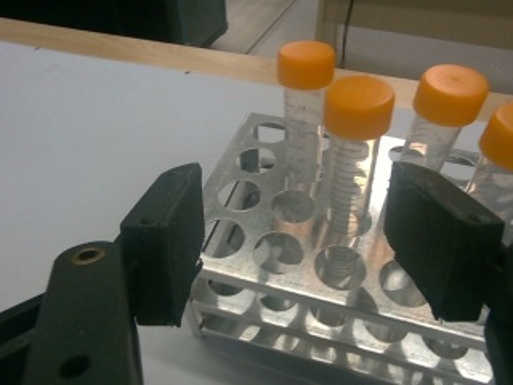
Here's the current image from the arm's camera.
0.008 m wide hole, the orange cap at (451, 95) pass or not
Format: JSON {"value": false}
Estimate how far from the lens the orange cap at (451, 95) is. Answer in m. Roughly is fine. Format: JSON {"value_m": 0.11}
